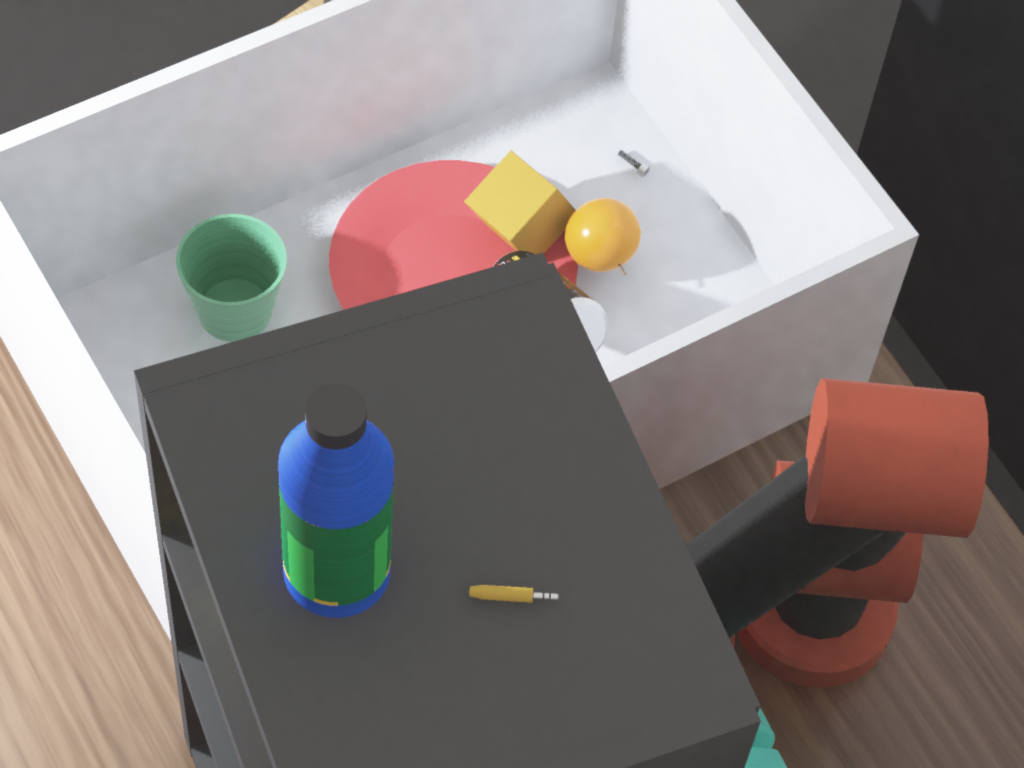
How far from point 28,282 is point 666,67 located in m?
0.602

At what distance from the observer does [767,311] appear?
1838 millimetres

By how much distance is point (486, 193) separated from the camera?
6.750 ft

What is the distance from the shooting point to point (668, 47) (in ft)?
6.875

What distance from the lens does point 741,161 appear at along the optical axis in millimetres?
2062

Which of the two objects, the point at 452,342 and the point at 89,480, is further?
the point at 89,480

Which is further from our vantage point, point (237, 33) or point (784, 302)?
point (237, 33)

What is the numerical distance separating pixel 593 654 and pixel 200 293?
799 millimetres

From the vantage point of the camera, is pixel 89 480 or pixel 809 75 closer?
pixel 89 480

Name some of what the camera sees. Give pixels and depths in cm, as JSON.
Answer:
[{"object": "plug", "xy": [508, 593], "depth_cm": 135.3}, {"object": "cup", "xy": [232, 274], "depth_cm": 206.7}]

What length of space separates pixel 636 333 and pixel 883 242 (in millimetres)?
275

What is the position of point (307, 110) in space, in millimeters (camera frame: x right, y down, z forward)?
(-166, -222, 2033)

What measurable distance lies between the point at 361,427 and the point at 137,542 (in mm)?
673

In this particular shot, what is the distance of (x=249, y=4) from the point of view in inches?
118.64

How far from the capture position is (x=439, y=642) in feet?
4.409

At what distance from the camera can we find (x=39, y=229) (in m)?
1.968

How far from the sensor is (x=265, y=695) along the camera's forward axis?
132.2 cm

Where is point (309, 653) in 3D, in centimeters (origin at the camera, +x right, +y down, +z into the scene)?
(-10.8, 14.4, 133.6)
